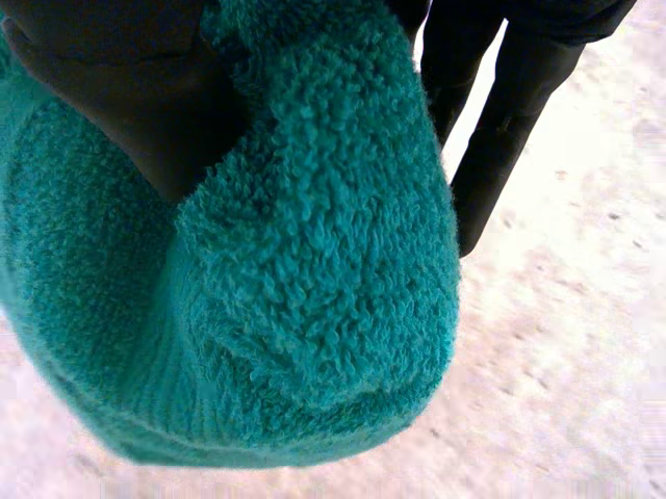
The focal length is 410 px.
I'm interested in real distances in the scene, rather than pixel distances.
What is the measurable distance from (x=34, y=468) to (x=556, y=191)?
2.456 feet

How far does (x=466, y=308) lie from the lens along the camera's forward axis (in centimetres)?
54.0

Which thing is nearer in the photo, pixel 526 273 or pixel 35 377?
pixel 35 377

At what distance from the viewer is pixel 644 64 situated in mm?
730

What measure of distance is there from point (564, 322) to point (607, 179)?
0.839ft

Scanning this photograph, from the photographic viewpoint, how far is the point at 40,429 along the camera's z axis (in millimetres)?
434

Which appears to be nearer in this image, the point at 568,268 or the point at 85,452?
the point at 85,452

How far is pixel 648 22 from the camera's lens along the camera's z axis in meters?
0.765

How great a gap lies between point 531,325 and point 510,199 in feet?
0.609

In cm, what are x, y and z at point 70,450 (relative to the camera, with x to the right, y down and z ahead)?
(-27.5, 21.8, 43.1)

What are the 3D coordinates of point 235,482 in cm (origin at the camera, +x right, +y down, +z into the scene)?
(-10.2, 25.8, 44.2)

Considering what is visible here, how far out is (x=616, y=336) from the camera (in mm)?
557

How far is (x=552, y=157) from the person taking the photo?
637 millimetres

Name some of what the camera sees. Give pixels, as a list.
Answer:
- towel (313, 270)

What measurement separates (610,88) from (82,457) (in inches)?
36.94

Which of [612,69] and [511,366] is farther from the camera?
[612,69]

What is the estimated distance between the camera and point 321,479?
17.89 inches

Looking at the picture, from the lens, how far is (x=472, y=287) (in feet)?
1.807
